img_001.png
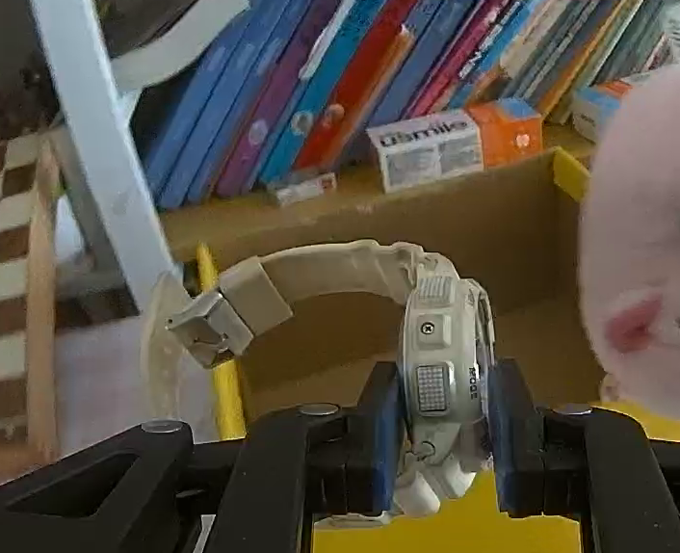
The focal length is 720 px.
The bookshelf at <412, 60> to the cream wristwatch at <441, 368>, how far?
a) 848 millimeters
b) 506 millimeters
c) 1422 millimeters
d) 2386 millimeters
b
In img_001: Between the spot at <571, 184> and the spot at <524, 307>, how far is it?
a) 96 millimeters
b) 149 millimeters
a
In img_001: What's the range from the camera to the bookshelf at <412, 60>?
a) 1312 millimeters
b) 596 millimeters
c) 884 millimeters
b
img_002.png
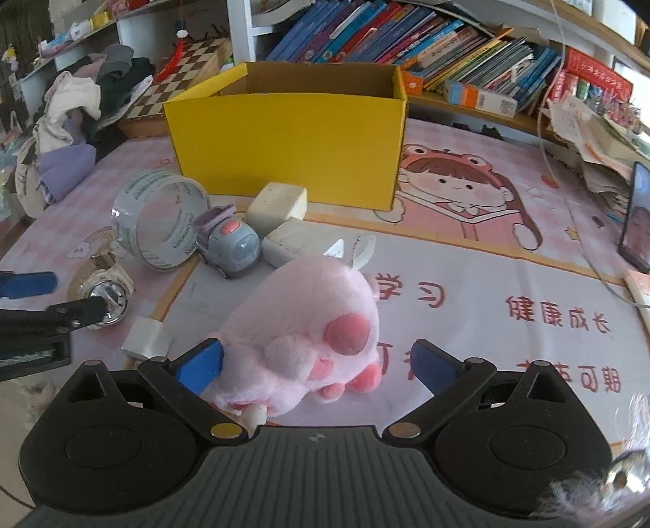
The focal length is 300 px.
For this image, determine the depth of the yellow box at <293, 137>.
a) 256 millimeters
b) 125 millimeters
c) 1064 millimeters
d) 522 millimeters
a
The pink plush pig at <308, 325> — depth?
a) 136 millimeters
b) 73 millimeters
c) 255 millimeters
a
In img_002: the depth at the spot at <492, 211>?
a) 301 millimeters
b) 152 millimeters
a
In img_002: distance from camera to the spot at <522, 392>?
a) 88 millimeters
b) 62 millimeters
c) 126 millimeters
b
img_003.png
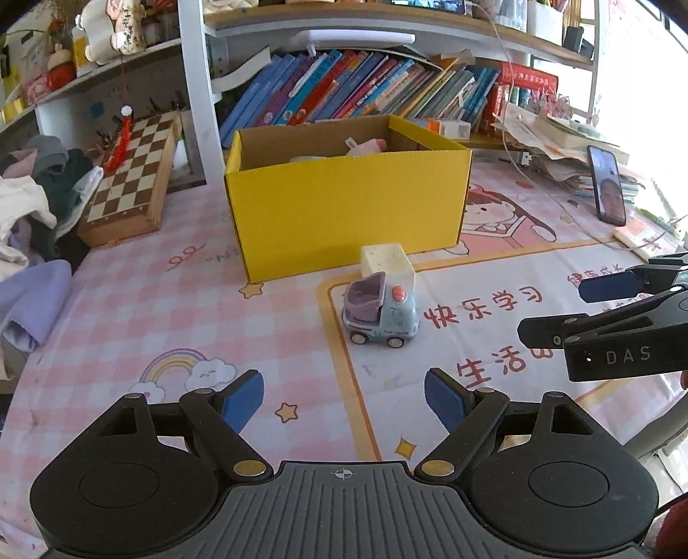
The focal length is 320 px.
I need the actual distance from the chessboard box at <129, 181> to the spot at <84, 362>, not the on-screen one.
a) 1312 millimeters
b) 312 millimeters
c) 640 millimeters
b
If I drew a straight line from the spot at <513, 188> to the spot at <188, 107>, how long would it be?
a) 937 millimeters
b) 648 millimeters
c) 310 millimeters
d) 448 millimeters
b
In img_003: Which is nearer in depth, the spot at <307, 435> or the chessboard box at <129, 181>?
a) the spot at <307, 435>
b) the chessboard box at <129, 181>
a
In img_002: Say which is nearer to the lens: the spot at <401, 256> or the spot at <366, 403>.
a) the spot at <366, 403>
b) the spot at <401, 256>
a
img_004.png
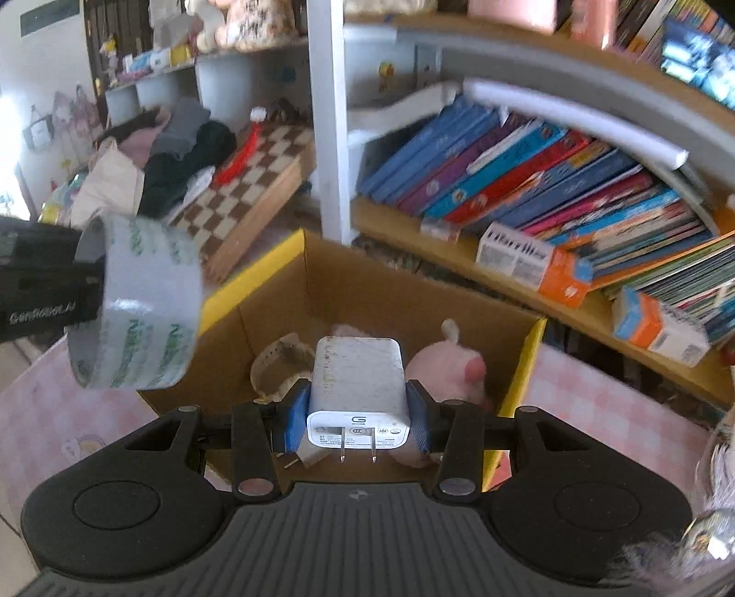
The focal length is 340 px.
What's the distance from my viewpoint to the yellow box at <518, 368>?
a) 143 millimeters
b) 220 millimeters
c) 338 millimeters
b
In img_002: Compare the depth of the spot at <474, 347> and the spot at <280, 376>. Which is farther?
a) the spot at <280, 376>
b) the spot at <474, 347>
b
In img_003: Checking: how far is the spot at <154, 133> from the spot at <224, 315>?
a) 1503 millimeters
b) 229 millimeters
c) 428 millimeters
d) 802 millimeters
c
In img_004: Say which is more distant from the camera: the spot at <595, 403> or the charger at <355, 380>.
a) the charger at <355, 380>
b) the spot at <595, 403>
b
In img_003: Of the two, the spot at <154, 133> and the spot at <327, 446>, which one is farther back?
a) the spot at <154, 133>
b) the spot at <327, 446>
a
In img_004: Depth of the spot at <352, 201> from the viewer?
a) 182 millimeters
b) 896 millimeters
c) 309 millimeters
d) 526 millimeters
d
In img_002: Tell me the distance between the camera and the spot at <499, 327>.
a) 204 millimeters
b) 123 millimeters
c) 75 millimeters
a
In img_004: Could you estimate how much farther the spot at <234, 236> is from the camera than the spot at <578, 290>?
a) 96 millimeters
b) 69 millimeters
a
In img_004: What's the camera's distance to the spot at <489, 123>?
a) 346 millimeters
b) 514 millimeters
a
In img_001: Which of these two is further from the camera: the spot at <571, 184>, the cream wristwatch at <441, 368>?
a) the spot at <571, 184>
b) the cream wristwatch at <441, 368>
a
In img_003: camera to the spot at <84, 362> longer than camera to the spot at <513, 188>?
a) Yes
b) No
b
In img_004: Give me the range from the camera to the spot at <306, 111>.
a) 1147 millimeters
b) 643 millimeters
b
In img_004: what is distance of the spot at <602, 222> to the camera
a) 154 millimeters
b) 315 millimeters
b
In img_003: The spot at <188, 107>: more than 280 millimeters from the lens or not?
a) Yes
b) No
a
